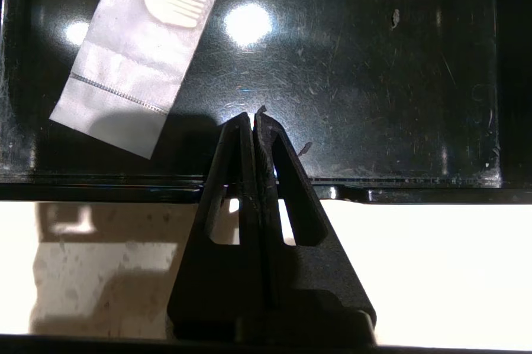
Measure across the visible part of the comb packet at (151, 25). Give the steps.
True size ≈ 4.1 cm
Edges: (98, 3), (197, 45)
Size in pixels = √((197 - 98)² + (45 - 3)²) = 108 px
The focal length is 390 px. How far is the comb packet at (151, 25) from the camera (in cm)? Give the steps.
Distance = focal length × true size / size in pixels = 390 × 4.1 / 108 = 14.8 cm
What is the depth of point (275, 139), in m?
0.117
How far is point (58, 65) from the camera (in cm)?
14.6
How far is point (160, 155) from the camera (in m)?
0.145
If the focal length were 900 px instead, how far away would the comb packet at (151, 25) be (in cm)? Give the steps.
Distance = focal length × true size / size in pixels = 900 × 4.1 / 108 = 34.2 cm
